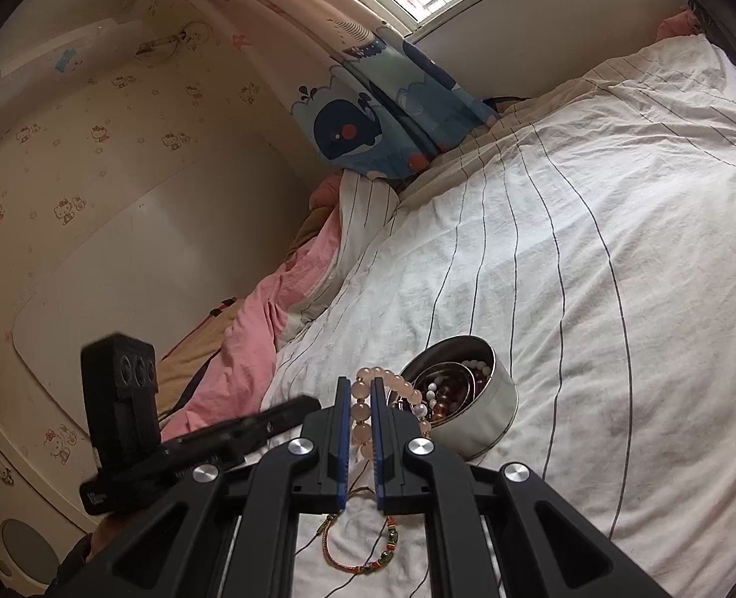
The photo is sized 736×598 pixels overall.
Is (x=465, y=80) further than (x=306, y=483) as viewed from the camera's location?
Yes

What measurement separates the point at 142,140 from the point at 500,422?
140.2 cm

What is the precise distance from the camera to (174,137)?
959 millimetres

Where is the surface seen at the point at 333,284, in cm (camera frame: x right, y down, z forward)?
(-8.1, -3.5, 73.2)

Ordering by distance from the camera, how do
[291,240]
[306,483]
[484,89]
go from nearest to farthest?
[306,483], [484,89], [291,240]

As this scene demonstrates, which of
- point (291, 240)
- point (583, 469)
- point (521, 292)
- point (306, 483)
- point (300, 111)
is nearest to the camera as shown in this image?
point (306, 483)

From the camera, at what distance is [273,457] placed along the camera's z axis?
71 millimetres

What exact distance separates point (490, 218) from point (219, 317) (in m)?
0.688

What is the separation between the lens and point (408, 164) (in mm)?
894

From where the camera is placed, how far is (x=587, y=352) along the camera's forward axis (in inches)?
6.85

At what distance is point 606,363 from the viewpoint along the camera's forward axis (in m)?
0.154

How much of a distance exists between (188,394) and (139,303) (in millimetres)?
449

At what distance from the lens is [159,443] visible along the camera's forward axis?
163mm

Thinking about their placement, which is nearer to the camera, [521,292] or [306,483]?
[306,483]

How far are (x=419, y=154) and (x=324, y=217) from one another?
35.2 cm

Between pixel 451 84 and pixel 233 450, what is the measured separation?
37.82 inches

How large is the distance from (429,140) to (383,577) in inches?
39.55

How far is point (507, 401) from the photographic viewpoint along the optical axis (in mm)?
199

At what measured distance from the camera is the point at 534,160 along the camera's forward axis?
50.6cm

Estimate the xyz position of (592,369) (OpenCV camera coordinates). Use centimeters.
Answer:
(15.1, 4.5, 16.1)

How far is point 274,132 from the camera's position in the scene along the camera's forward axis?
121.1cm

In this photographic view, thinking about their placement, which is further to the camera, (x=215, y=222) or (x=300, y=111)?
(x=215, y=222)

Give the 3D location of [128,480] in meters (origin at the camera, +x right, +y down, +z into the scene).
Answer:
(-0.122, 0.091, 0.100)
